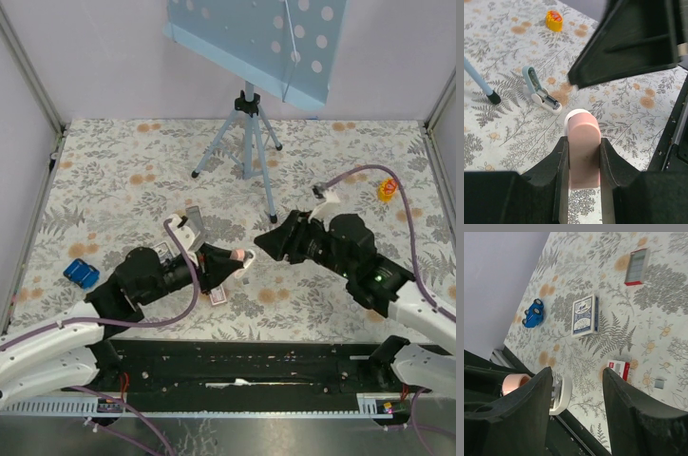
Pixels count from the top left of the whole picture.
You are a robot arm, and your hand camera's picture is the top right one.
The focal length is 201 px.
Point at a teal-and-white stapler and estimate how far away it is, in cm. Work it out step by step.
Pixel: (540, 91)
Opposite edges: (522, 69), (556, 114)
Span in pixels = sqrt((556 - 522)**2 + (114 - 69)**2) = 56 px
True span ~ 11.0 cm
Depth = focal length * true span / span in pixels = 201 * 11.0 / 56 = 39.5 cm
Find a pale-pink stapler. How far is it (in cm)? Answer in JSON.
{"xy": [583, 154], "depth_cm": 13.4}
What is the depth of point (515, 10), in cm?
61.4
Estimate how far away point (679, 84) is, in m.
0.582
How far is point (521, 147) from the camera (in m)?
0.358
